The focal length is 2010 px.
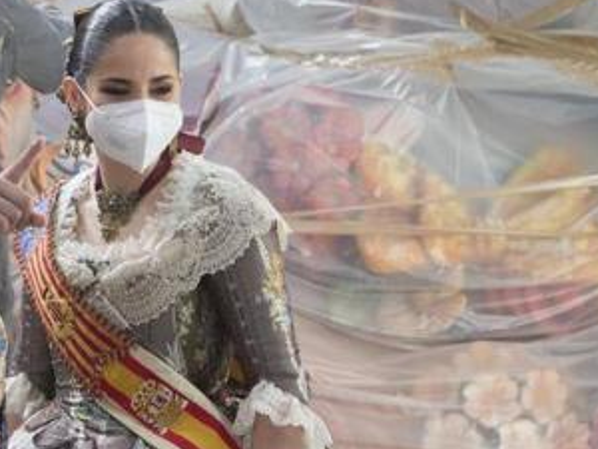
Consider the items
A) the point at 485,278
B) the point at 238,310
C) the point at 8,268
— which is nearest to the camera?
the point at 238,310

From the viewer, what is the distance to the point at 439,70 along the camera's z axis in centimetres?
459

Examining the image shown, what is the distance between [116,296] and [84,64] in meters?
0.32

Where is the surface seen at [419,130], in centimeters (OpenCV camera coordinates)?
(27, -21, 453)

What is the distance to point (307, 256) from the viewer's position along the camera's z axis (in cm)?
457

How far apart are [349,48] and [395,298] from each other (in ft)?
1.97

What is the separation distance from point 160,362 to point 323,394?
5.96ft

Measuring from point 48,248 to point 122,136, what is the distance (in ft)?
0.73

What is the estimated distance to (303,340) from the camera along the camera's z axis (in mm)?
4566

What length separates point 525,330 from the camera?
450 cm

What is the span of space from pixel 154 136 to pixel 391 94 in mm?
1942

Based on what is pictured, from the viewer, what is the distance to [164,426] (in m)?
2.68

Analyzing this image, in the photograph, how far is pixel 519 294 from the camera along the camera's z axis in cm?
450

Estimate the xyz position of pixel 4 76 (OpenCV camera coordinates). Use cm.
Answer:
(-56, -28, 380)

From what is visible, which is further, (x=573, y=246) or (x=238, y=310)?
(x=573, y=246)

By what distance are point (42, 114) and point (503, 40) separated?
1286 millimetres

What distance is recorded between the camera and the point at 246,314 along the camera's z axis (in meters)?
2.66

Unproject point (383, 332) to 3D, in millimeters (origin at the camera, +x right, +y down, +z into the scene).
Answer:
(190, 241, 4515)

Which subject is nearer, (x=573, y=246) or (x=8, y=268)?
(x=8, y=268)

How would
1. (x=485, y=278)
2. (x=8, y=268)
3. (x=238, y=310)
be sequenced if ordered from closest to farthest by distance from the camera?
1. (x=238, y=310)
2. (x=8, y=268)
3. (x=485, y=278)

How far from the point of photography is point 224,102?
15.5 ft

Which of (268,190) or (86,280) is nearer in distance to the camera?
(86,280)

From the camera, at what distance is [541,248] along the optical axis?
451 cm
